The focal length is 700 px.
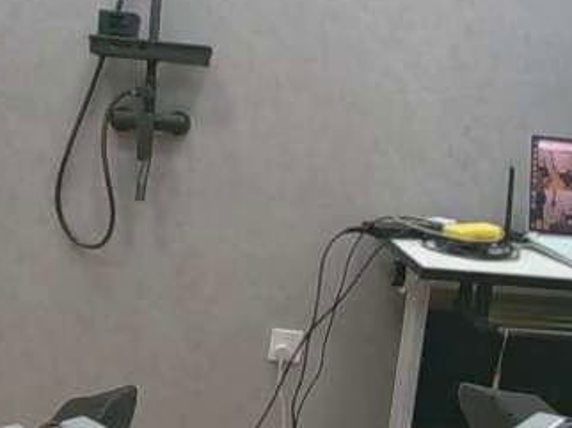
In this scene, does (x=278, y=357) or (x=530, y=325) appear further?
(x=278, y=357)

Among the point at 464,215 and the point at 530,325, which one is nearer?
the point at 530,325

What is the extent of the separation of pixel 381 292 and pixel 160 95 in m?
0.744

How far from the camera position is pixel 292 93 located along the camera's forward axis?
68.71 inches

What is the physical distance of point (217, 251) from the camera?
1785mm

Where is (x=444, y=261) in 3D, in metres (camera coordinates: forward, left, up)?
(1.341, -0.301, -0.092)

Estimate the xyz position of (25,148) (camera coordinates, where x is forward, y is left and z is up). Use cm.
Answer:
(170.3, 63.8, 16.0)

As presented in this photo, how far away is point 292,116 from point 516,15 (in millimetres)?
608

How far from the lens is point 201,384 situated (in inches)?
72.01

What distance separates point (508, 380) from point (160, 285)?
0.871m

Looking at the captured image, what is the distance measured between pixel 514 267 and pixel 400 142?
523 millimetres

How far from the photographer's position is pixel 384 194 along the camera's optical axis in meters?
1.804

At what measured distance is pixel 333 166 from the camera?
1.781 metres

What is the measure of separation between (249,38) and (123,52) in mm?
315

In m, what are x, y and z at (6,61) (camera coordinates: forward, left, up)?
(1.670, 0.671, 0.366)

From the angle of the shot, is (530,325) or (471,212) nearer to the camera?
(530,325)

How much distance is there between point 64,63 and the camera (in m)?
1.683

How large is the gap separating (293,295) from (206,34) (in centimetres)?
68.9

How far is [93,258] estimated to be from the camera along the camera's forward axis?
1758mm

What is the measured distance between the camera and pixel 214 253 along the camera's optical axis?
1.784 m

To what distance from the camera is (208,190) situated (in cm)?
176.1
